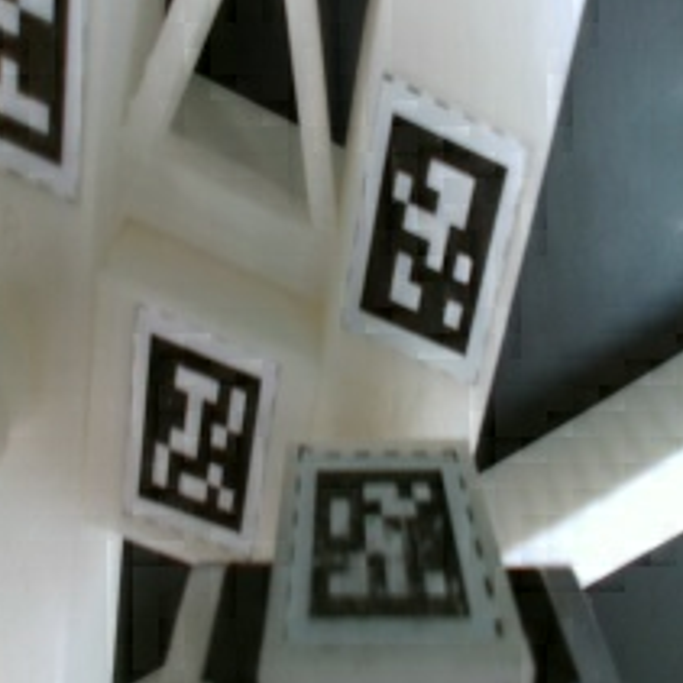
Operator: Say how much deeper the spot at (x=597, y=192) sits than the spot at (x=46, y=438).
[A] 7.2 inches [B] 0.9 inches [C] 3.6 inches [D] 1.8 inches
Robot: C
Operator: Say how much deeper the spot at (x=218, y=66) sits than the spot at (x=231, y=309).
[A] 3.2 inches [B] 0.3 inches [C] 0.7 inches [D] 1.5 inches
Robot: A
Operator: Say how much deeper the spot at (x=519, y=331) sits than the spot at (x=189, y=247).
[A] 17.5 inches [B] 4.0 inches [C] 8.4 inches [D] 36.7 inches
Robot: B
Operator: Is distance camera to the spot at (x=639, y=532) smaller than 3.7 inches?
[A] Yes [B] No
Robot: B
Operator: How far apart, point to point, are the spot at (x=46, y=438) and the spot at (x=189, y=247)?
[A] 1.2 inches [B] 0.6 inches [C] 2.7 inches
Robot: A
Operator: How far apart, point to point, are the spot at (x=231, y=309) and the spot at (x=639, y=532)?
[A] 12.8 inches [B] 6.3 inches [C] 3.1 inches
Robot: B
